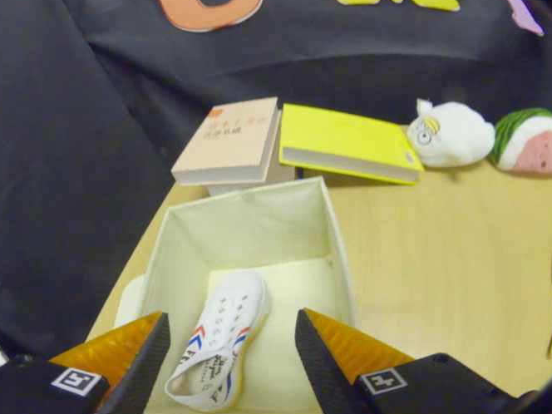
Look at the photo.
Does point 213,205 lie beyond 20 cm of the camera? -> yes
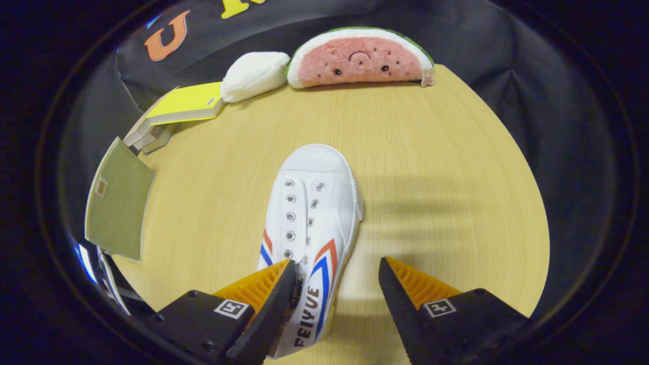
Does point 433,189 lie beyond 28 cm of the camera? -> no
